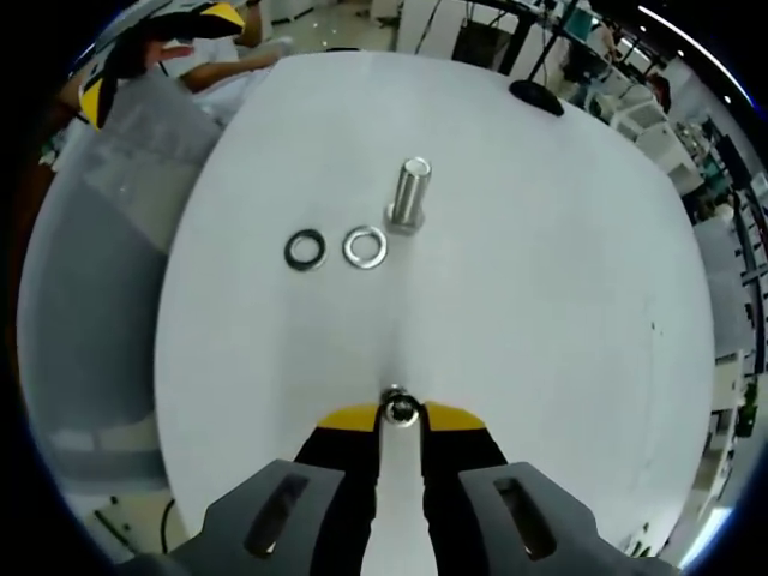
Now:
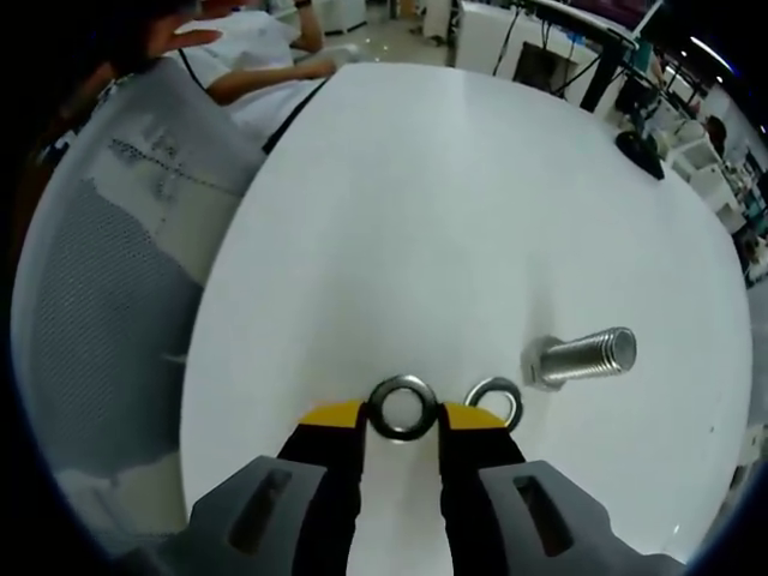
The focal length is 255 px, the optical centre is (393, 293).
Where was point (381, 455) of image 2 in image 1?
[293, 282]
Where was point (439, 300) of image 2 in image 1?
[329, 188]
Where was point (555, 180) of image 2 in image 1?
[427, 116]
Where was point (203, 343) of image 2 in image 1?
[183, 246]
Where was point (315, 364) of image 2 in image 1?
[254, 234]
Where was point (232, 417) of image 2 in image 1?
[200, 284]
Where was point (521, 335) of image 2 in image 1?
[385, 202]
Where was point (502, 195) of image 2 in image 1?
[379, 129]
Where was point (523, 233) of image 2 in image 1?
[391, 148]
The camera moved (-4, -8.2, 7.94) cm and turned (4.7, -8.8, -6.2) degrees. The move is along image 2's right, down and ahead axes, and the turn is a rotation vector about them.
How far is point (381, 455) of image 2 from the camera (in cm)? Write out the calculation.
In image 1: (293, 282)
Lens distortion: too large to triangulate
Depth by eye ≈ 11.1 cm
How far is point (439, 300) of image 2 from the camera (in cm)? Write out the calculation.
In image 1: (329, 188)
Lens distortion: too large to triangulate
Depth by eye ≈ 13.8 cm
